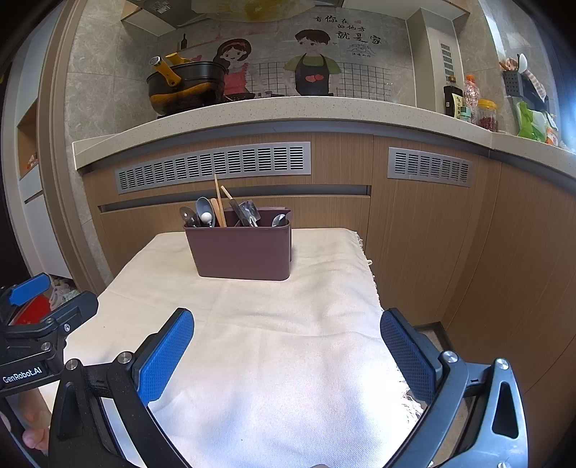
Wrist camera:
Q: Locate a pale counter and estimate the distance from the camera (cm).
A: (x=288, y=112), 41.9cm
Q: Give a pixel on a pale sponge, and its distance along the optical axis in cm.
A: not found
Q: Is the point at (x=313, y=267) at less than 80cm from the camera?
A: yes
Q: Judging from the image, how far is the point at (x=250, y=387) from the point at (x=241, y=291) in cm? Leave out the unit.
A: 17.6
